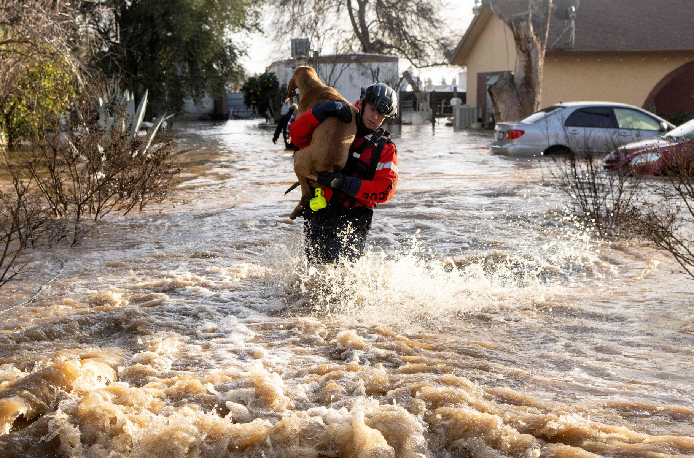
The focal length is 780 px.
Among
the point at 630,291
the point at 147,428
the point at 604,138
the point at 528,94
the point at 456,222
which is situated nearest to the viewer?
the point at 147,428

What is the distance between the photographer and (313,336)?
16.6 feet

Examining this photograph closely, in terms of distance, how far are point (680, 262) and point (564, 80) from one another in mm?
20056

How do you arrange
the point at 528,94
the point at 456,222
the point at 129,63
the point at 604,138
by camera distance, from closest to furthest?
the point at 456,222
the point at 604,138
the point at 528,94
the point at 129,63

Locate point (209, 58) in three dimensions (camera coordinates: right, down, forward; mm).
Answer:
(-6017, -7466, 34071)

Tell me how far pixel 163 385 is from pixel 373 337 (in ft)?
4.86

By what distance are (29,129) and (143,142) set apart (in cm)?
587

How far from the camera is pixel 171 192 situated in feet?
40.0

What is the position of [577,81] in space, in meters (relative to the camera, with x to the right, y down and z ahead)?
(7.38, -4.71, 25.16)

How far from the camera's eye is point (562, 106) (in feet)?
58.2

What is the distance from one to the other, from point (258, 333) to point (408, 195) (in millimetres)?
7312

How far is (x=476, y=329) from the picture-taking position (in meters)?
5.28

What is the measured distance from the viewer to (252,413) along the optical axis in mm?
3813

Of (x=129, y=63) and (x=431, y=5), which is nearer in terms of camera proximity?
(x=129, y=63)

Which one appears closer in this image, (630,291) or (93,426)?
(93,426)

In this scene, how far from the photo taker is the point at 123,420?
11.8ft

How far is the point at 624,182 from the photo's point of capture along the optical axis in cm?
1171

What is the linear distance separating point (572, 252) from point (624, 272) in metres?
0.87

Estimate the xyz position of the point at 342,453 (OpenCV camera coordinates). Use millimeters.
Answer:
(-20, 994, 3430)

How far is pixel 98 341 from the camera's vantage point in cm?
490

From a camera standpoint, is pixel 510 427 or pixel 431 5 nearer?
pixel 510 427

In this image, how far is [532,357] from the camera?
468 cm

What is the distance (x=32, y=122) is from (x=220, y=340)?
1289 centimetres
